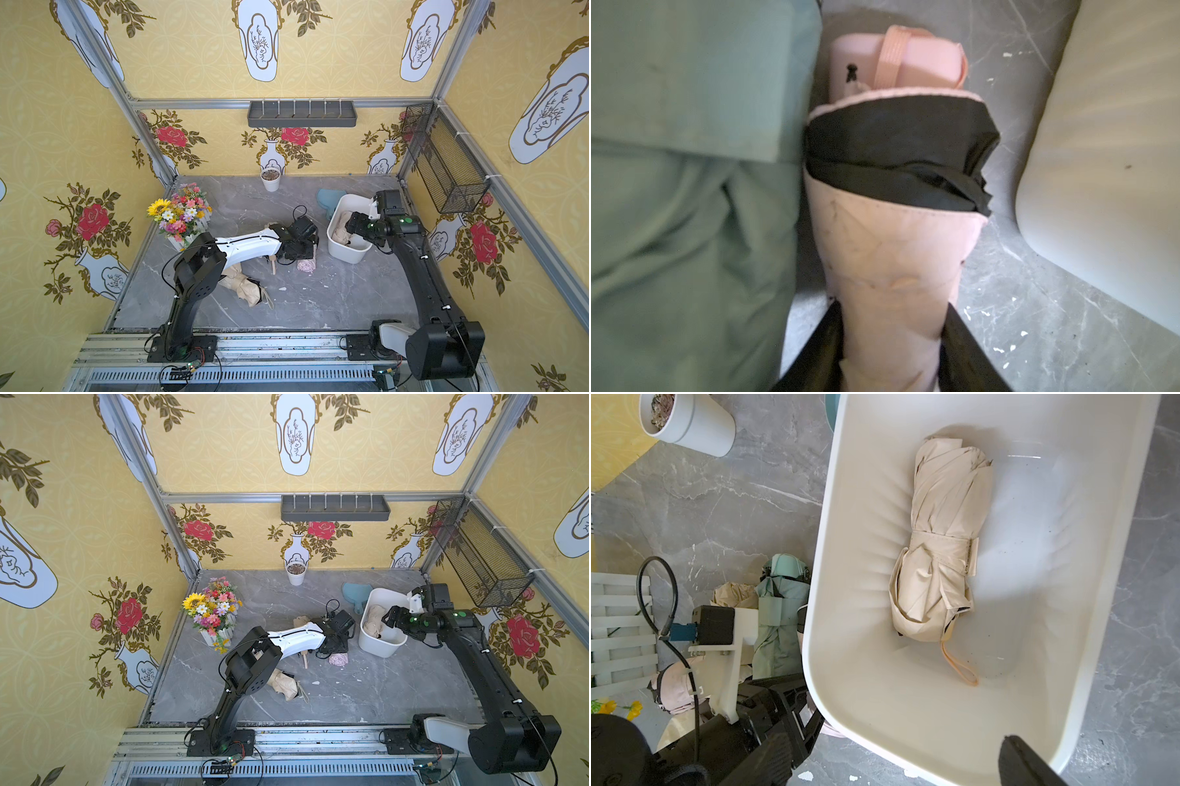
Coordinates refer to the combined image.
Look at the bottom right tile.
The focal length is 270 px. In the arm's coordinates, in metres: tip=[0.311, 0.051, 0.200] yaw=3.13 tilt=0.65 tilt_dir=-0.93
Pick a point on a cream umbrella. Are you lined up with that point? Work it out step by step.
Cream umbrella: pixel (945, 544)
Where the gripper would land if lowered straight down: (969, 658)
Offset right in the picture ~ -0.011 m
Offset up in the picture ~ 0.100 m
Picture right, in the arm's axes = (cos(yaw), sin(yaw)) = (cos(3.13), sin(3.13)) = (-1.000, 0.012)
Picture up, in the arm's axes = (-sin(yaw), cos(yaw)) = (-0.012, -1.000)
Move = offset right * picture right + offset up * picture up = -0.011 * (-1.000, 0.012) + 0.100 * (-0.012, -1.000) = (0.010, -0.100) m
New position = tip + move = (0.311, 0.051) + (0.010, -0.100) = (0.321, -0.049) m
Length of the move = sqrt(0.010**2 + (-0.100)**2) = 0.100 m
Lined up (within 0.02 m)? 0.100 >= 0.02, so no
